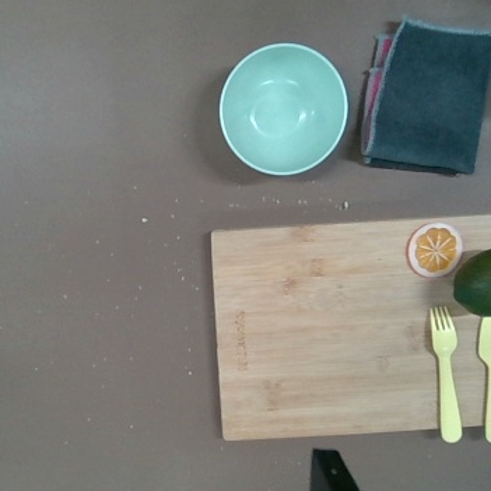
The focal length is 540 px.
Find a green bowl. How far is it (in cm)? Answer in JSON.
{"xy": [283, 101], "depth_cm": 54.3}
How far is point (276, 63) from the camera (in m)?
0.52
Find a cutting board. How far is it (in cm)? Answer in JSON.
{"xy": [323, 339], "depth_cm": 58.5}
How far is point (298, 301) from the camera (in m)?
0.58
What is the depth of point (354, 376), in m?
0.59
